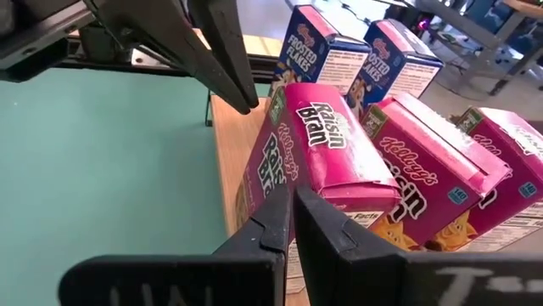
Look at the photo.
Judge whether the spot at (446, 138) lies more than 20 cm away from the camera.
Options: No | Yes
No
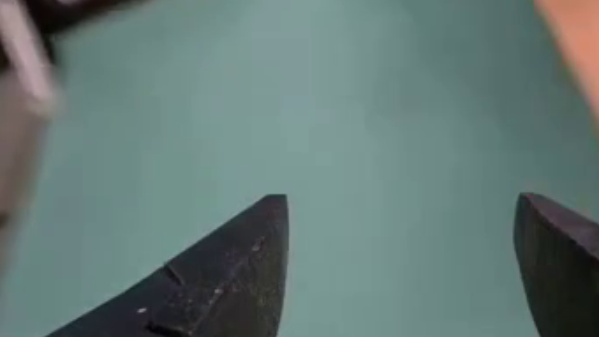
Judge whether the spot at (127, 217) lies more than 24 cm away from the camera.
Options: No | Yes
Yes
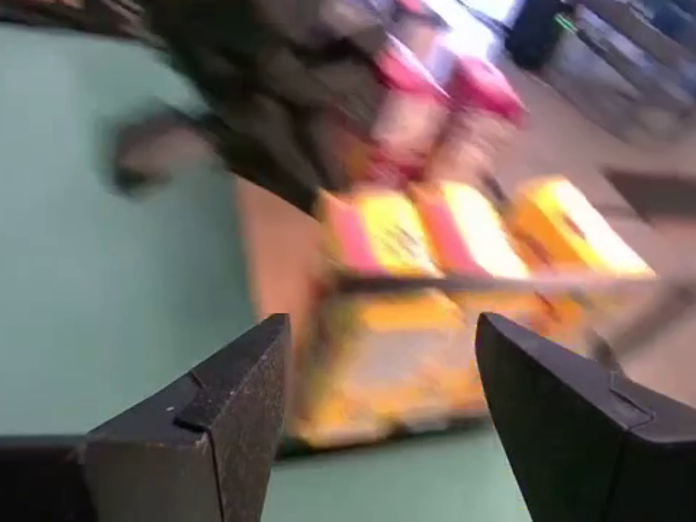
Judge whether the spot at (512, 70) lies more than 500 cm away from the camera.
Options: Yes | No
No
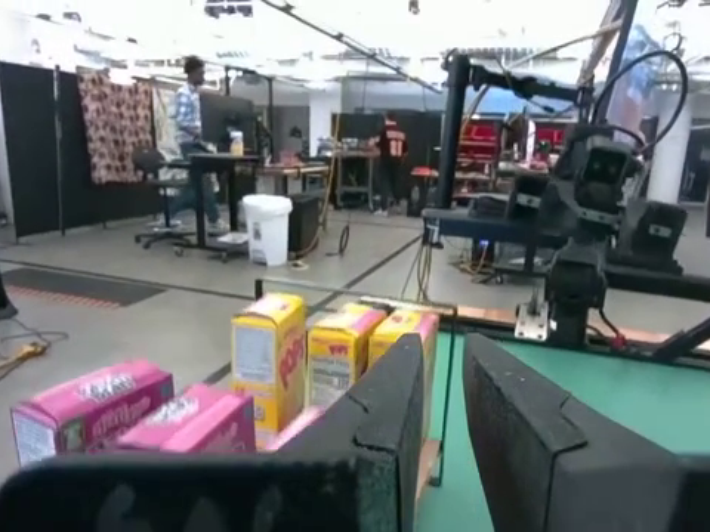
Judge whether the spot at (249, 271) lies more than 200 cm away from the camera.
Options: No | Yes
Yes
